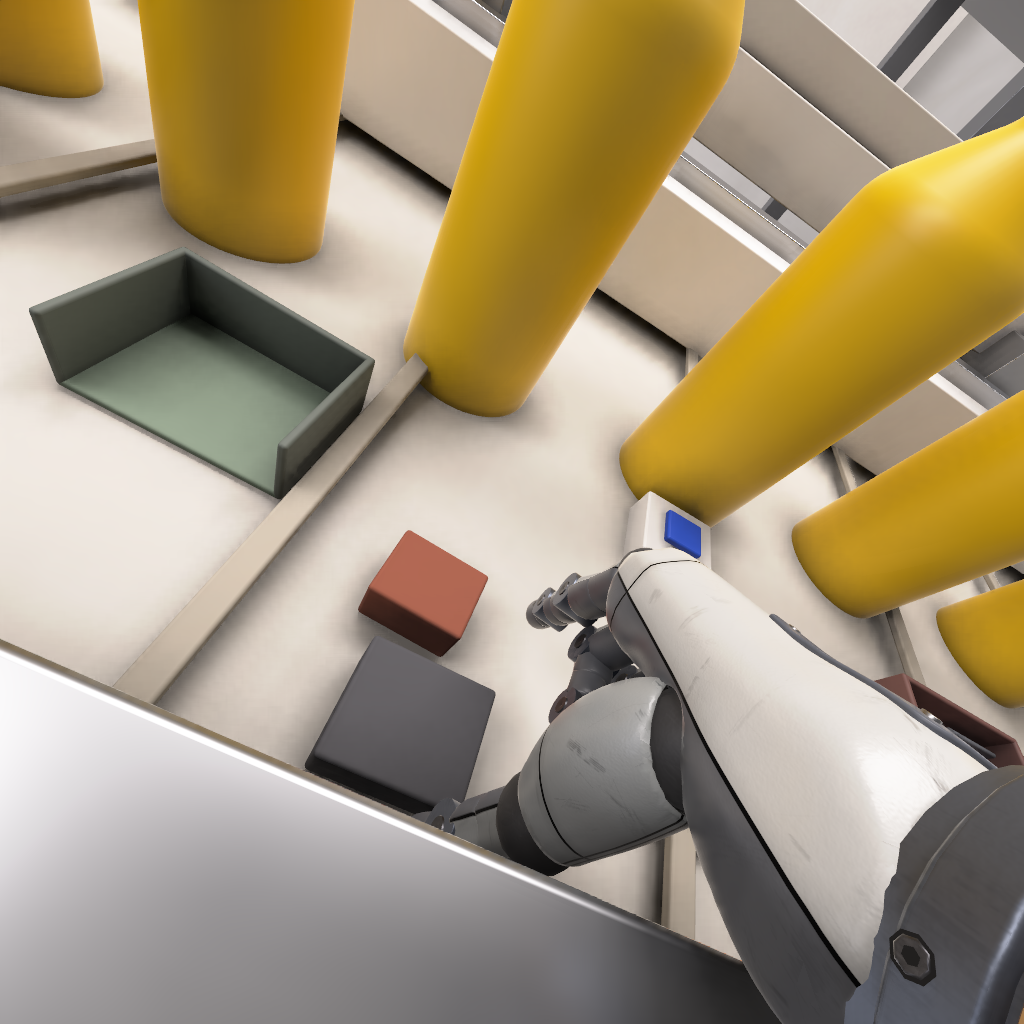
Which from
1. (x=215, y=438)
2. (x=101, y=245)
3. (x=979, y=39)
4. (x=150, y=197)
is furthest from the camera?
(x=979, y=39)

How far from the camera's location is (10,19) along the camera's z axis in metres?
0.305

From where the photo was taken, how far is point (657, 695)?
0.301ft

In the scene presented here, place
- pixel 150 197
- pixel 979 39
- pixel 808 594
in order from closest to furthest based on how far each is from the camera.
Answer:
1. pixel 150 197
2. pixel 808 594
3. pixel 979 39

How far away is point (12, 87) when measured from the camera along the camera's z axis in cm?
32.8

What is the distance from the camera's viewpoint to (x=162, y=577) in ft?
0.668

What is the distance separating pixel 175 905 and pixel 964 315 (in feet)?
1.158

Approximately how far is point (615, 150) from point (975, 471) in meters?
0.347

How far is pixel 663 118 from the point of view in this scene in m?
0.214

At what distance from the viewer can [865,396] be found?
273mm

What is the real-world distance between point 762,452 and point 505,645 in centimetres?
21.8

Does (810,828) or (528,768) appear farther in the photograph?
(528,768)

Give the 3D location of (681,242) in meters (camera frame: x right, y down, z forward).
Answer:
(0.185, -0.295, 0.501)

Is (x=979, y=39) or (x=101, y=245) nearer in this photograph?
(x=101, y=245)

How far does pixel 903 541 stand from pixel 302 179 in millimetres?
533

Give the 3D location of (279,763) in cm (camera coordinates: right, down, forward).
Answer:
(-3.1, 3.4, 6.1)

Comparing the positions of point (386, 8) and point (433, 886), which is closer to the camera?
point (433, 886)

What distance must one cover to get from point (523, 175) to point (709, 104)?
96 millimetres

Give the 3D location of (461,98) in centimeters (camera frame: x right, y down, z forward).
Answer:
(-5.1, -42.2, 46.7)

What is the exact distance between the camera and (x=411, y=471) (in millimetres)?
298

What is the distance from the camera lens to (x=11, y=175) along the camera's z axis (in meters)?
0.265

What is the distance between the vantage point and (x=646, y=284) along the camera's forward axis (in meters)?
0.540

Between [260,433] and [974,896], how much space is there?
0.296m
